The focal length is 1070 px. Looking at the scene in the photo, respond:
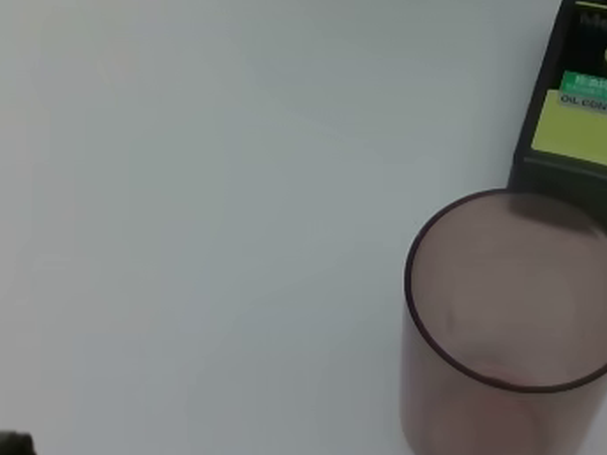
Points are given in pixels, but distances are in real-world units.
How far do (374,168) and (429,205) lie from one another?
30mm

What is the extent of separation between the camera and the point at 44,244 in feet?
1.46

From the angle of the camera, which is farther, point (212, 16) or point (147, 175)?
point (212, 16)

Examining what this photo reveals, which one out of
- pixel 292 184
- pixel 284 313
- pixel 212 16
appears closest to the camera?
pixel 284 313

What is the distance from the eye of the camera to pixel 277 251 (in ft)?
1.44

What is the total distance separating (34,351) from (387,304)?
13.6cm

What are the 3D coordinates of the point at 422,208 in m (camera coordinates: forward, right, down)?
(0.449, 0.050, -0.008)

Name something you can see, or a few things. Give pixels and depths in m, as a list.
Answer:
- cup (524,343): 0.378 m

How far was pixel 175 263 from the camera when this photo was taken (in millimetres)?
437

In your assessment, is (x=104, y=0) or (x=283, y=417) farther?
(x=104, y=0)

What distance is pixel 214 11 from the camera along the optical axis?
0.52 m

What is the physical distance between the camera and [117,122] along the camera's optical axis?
0.48 m

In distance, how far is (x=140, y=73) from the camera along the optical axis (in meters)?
0.50

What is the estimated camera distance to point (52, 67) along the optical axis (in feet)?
1.64

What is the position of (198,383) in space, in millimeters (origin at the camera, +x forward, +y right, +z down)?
(406, -39, 58)

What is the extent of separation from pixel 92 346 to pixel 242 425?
0.222 feet

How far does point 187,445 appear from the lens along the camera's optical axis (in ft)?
1.29

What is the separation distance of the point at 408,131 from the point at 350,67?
46 millimetres
